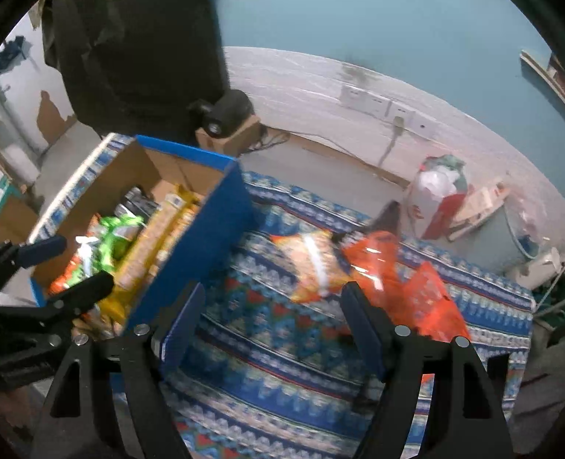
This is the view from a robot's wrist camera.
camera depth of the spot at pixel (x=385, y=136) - 0.709 meters
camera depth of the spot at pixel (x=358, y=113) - 0.689 meters
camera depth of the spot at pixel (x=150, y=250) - 0.257 meters
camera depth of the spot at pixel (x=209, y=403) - 0.203 meters
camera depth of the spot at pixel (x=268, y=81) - 0.751 meters
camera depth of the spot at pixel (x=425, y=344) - 0.064 meters
